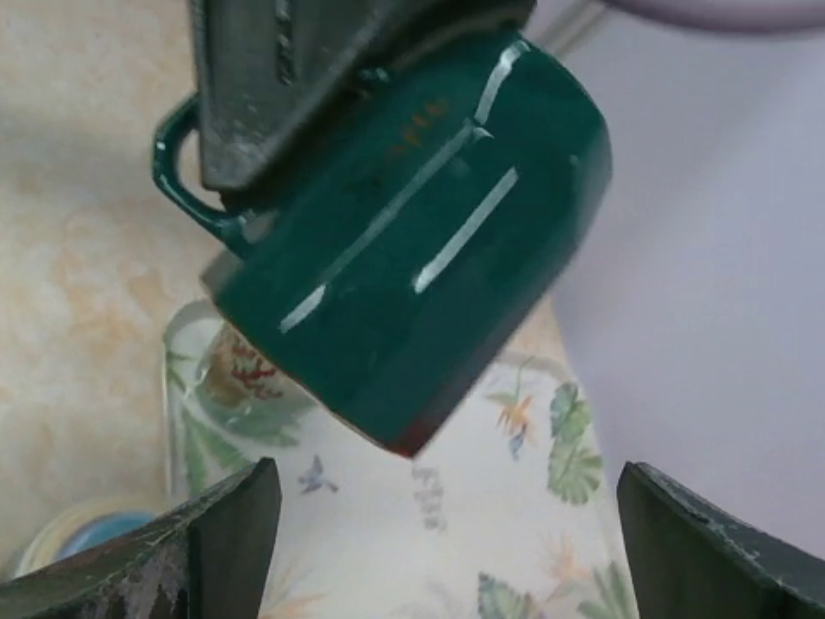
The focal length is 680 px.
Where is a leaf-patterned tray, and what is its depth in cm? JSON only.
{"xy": [450, 581], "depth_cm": 53.4}
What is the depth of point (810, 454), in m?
0.593
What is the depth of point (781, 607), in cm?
7.8
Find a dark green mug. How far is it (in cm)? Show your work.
Pixel: (388, 264)
Edges: (248, 340), (493, 33)
Span in the image = sqrt((493 - 248)**2 + (340 - 33)**2) = 393 px
Physical span ~ 10.9 cm
Depth = focal length * physical span / span in the image = 680 * 10.9 / 393 = 18.9 cm
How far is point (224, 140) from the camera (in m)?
0.184
